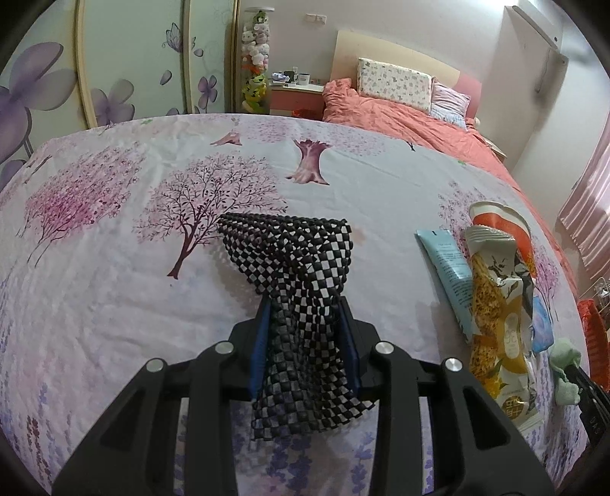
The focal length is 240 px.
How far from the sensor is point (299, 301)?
0.371ft

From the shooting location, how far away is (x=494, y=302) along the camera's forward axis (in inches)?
3.95

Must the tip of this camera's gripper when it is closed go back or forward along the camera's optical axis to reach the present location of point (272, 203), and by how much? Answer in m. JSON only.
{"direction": "forward", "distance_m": 0.049}

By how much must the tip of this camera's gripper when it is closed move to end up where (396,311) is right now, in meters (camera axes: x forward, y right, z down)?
(0.003, 0.057, 0.004)

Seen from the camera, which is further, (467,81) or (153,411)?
(467,81)

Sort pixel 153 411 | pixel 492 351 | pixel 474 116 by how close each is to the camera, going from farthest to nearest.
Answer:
pixel 474 116 > pixel 492 351 > pixel 153 411

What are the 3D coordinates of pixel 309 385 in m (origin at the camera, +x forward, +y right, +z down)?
(0.096, 0.003, 0.064)

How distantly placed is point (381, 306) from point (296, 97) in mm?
1810

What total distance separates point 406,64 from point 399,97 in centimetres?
37.7

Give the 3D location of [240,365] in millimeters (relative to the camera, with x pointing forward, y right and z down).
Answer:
(70, -21, 39)

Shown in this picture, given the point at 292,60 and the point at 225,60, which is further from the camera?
the point at 292,60

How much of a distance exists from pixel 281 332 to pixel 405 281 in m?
0.09

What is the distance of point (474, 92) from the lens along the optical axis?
1388 mm

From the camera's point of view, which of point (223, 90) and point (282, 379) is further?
point (223, 90)

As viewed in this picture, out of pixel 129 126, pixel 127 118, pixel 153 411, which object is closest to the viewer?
pixel 153 411

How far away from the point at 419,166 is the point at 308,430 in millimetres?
303

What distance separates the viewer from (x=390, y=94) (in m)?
1.43

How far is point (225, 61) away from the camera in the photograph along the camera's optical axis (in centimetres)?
135.5

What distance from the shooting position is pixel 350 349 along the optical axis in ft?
0.26

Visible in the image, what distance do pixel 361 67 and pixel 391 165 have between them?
1.75 meters

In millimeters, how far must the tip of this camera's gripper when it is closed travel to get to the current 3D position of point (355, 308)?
31

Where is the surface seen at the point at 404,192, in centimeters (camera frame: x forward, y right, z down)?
(21.8, 10.3, -5.8)

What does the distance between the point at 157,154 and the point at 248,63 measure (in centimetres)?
186.7

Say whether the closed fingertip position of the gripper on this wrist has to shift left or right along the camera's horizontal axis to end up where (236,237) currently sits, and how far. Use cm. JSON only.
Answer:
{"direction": "left", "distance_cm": 3.9}

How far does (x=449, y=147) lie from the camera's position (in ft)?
3.67

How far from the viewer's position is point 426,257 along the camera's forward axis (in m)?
0.17

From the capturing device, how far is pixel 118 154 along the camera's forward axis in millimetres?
214
